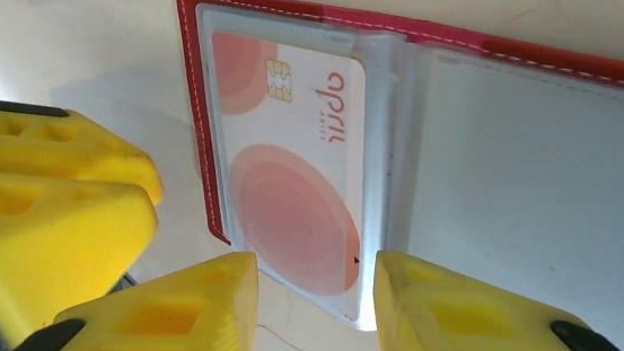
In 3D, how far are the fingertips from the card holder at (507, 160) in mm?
46 millimetres
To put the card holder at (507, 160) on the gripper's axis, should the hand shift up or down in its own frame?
up
